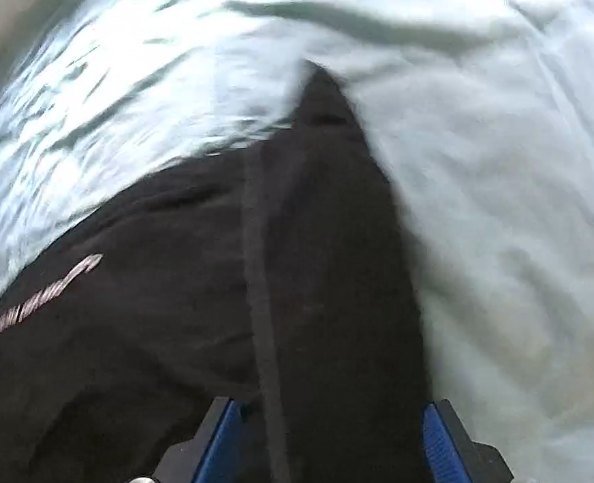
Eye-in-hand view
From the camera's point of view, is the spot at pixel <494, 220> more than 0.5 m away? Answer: No.
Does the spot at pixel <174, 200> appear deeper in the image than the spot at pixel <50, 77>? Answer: No.
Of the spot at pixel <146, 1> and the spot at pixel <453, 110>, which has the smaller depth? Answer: Of the spot at pixel <146, 1> and the spot at pixel <453, 110>, the camera is closer to the spot at pixel <453, 110>.
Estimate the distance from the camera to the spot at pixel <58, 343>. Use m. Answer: In this image, the depth of the spot at pixel <58, 343> is roughly 0.266 m.
